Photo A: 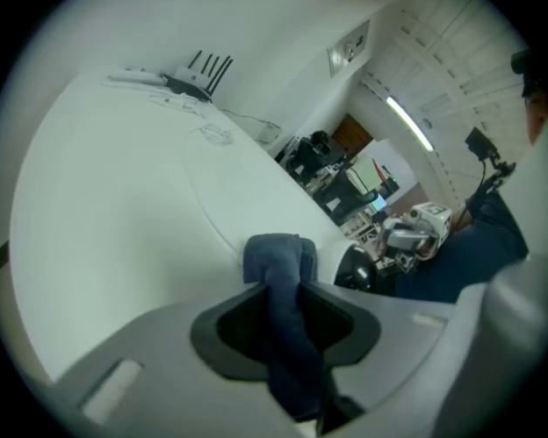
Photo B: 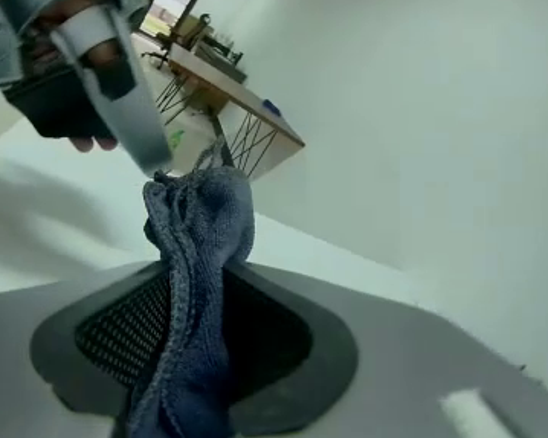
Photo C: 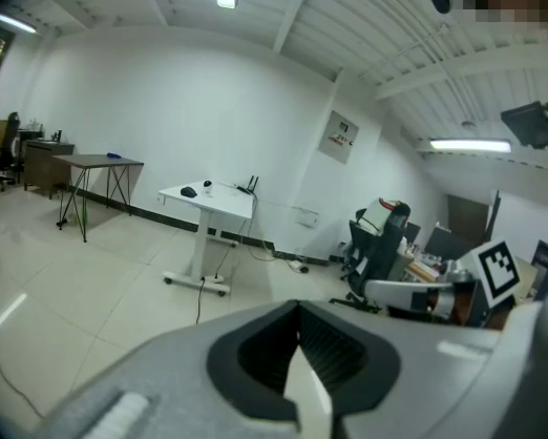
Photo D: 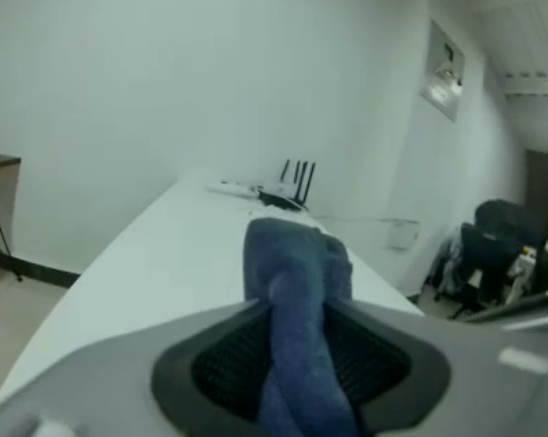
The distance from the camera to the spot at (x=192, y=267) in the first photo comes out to 113 millimeters.
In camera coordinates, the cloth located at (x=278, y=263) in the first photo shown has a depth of 106 millimeters.
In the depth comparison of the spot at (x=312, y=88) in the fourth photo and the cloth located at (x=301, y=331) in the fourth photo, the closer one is the cloth located at (x=301, y=331) in the fourth photo.
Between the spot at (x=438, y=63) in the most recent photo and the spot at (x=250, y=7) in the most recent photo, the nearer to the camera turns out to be the spot at (x=250, y=7) in the most recent photo.
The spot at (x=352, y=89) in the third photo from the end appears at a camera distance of 1233 millimeters.
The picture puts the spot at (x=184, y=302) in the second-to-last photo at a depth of 1004 millimeters.
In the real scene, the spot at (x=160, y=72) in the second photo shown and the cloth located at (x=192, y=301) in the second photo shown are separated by 3334 millimeters, point to point.
